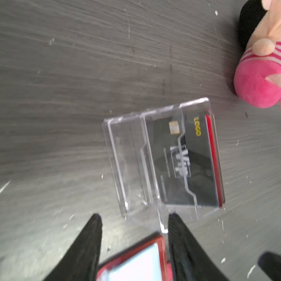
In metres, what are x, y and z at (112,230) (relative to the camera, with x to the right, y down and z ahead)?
(-0.030, 0.089, 0.168)

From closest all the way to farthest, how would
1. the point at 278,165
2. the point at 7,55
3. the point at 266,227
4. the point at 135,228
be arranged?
1. the point at 7,55
2. the point at 135,228
3. the point at 266,227
4. the point at 278,165

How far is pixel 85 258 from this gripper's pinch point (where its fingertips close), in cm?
3.3

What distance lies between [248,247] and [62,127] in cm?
41.2

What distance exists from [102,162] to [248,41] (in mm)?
316

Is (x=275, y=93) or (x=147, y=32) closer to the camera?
(x=147, y=32)

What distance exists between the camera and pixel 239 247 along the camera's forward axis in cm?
31.9

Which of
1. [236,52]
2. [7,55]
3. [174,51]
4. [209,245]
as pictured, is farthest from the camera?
[236,52]

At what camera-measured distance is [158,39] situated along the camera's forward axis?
0.195 metres

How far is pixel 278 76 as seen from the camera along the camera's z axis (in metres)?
0.232

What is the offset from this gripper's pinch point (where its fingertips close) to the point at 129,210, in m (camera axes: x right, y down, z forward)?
(-0.006, 0.026, 0.084)

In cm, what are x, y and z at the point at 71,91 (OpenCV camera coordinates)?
(-6.4, -4.2, 14.0)

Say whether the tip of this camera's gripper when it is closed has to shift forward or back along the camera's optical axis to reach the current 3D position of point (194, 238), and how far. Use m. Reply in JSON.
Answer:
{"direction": "back", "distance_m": 0.019}

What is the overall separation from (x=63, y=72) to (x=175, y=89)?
139 millimetres

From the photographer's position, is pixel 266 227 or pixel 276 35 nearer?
pixel 276 35

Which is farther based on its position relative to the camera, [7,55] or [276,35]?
[276,35]

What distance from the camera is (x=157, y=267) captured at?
0.642ft

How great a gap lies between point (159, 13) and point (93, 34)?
98 mm

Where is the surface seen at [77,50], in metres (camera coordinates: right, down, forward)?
(-0.060, -0.079, 0.142)

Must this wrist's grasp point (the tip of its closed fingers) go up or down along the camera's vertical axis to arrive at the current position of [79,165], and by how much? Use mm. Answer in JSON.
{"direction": "up", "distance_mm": 26}

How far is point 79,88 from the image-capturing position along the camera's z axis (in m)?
0.144

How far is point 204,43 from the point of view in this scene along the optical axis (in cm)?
24.6

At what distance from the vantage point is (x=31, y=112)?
0.405ft

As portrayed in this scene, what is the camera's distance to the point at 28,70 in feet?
0.398

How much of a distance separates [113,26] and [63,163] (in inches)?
5.49

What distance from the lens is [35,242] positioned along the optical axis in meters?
0.129

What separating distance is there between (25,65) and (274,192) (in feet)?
1.796
